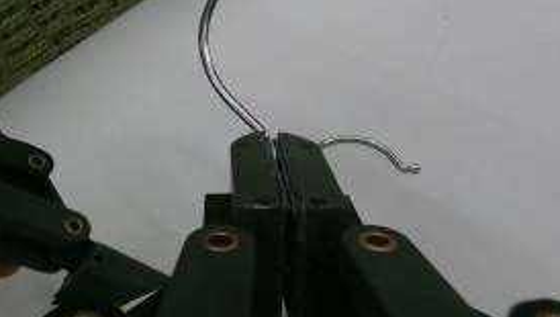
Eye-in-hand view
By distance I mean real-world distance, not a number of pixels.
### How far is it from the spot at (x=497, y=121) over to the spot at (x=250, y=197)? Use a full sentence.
Between the spot at (x=497, y=121) and the spot at (x=250, y=197), the distance is 177 mm.

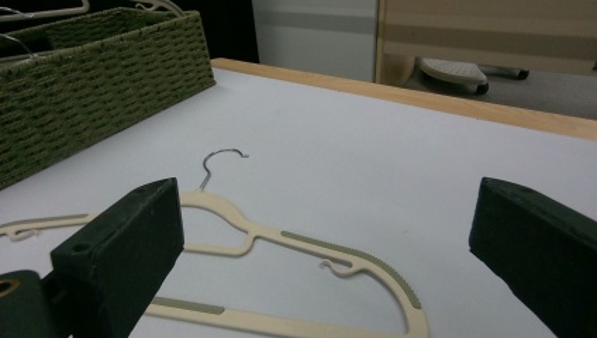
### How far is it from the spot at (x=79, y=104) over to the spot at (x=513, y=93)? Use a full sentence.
Between the spot at (x=79, y=104) and the spot at (x=513, y=93), the distance is 1960 mm.

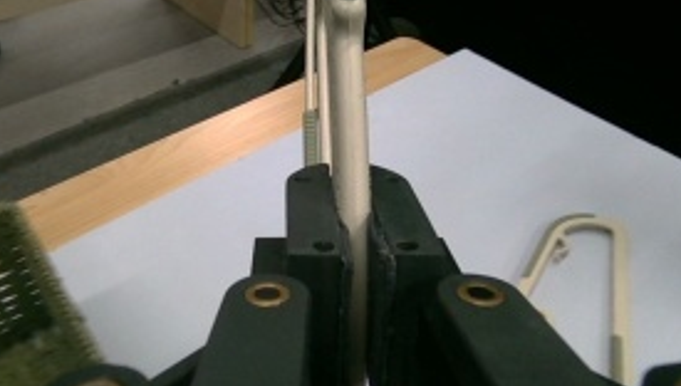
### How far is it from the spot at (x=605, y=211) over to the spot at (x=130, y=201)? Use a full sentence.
Between the spot at (x=605, y=211) and the spot at (x=130, y=201), the distance is 472 mm.

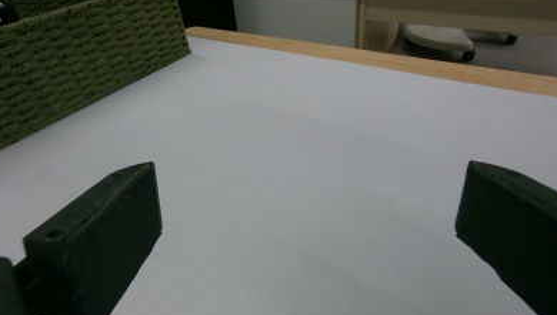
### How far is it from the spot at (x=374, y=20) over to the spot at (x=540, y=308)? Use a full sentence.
Between the spot at (x=374, y=20) and the spot at (x=540, y=308), the distance is 1550 mm.

